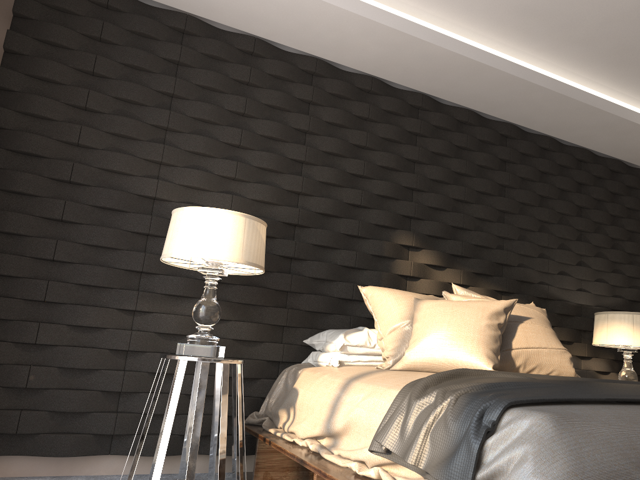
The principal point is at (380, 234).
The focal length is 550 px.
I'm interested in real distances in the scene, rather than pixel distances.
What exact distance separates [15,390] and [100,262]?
2.24 feet

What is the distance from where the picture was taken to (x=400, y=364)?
248 centimetres

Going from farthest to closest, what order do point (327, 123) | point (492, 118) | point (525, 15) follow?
point (492, 118) > point (327, 123) > point (525, 15)

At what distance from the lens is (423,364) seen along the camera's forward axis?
7.99ft

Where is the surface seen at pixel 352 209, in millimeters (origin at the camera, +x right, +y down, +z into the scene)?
(-179, -162, 3492)

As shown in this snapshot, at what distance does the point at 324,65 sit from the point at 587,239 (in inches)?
98.7

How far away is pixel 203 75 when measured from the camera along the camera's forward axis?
3141mm

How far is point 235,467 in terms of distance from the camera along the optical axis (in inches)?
99.3

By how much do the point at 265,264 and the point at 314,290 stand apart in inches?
13.5

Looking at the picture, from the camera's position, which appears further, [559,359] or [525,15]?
[525,15]

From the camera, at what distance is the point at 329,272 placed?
3308 mm

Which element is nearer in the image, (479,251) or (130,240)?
(130,240)

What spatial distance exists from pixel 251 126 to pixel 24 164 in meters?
1.17

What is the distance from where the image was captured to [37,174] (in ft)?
8.84

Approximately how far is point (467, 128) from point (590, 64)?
0.93 m

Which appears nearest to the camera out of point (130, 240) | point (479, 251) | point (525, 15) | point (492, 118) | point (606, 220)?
point (130, 240)

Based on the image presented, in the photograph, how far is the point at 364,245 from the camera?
3.49 metres

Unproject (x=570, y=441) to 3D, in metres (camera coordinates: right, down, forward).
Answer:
(0.44, 0.48, 1.29)

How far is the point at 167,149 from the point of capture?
9.78ft

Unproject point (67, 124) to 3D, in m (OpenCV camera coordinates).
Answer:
(-1.58, -0.55, 2.77)

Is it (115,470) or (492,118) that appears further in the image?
(492,118)

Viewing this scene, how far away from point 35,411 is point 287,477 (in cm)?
120

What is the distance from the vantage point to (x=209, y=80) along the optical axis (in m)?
3.14
